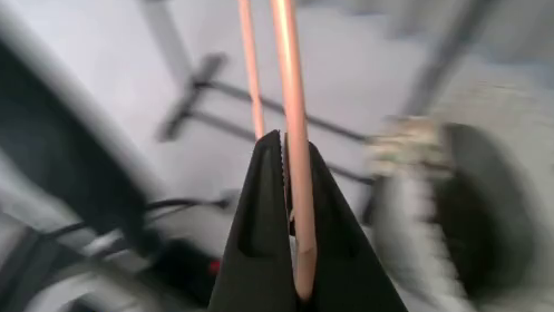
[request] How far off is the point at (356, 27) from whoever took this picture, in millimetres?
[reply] It's about 1454 millimetres away.
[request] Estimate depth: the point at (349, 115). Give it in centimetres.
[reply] It's 130.1 centimetres away.
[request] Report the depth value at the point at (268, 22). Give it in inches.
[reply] Maybe 57.4 inches.
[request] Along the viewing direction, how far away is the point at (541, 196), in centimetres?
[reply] Estimated at 82.0 centimetres.
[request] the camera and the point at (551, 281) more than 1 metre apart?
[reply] Nope
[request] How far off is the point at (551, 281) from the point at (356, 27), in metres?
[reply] They're about 1.079 metres apart.
